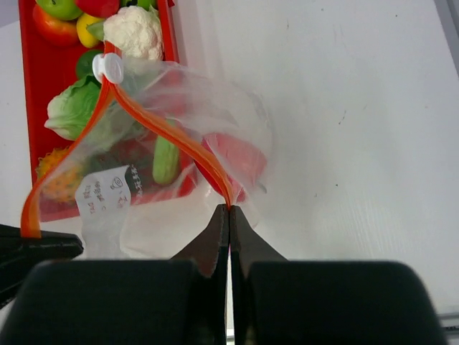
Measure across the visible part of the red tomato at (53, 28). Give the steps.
Actual span ≈ 4.7 cm
Opposite edges: (48, 41), (58, 19)
Span in the image = √((58 - 48)² + (41 - 19)²) = 24 px
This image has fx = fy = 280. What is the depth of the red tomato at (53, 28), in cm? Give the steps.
Depth = focal length × actual span / span in the image = 280 × 4.7 / 24 = 54.8 cm
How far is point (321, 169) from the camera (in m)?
0.447
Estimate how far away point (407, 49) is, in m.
0.432
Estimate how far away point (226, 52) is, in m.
0.501
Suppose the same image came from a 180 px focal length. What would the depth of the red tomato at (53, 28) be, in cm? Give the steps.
Depth = focal length × actual span / span in the image = 180 × 4.7 / 24 = 35.2 cm
